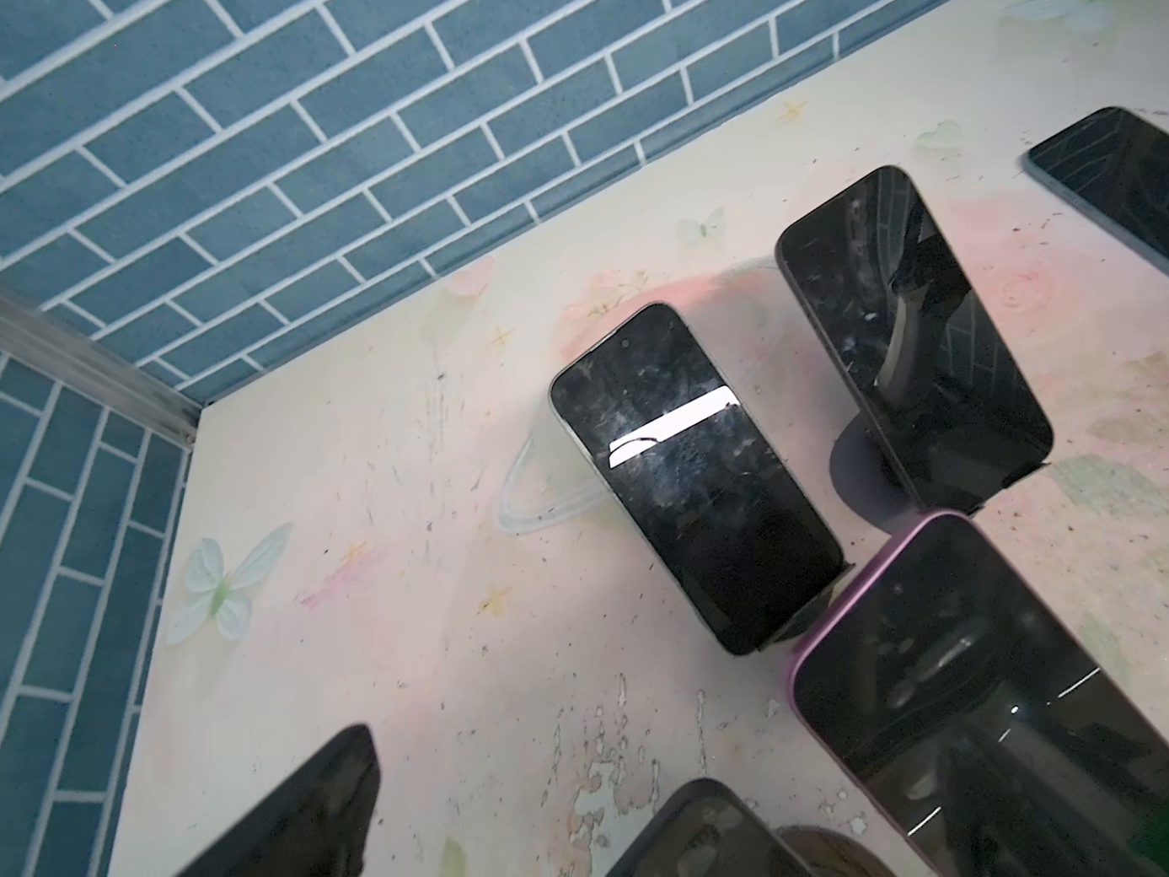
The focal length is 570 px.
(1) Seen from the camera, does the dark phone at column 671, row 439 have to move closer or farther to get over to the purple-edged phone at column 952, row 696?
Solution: closer
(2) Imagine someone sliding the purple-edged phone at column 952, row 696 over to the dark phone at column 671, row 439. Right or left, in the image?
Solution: left
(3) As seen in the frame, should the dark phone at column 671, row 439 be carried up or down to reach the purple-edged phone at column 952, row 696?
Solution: down
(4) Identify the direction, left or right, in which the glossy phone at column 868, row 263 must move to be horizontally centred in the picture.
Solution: left
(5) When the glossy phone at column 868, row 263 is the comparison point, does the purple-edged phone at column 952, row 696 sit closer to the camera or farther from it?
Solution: closer
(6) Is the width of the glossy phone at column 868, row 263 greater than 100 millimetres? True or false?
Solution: false
